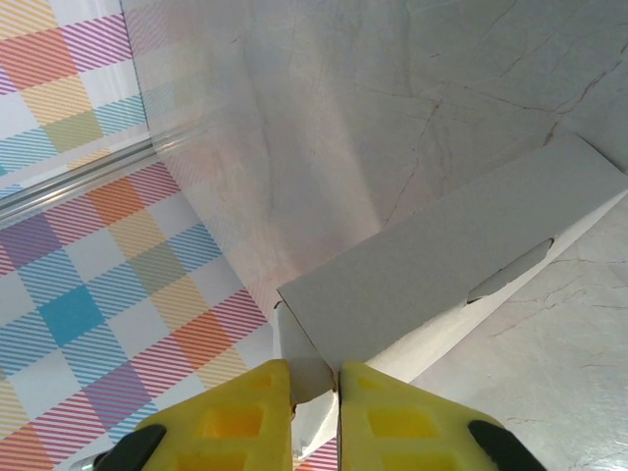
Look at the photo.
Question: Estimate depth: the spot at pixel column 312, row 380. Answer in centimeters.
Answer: 9 cm

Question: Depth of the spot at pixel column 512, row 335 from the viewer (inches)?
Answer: 9 in

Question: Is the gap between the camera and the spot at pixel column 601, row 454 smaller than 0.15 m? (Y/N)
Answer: N

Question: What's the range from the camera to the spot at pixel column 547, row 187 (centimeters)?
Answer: 13 cm

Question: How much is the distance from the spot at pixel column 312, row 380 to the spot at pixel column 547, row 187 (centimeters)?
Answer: 10 cm

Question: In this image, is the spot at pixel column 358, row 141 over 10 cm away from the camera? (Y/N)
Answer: Y

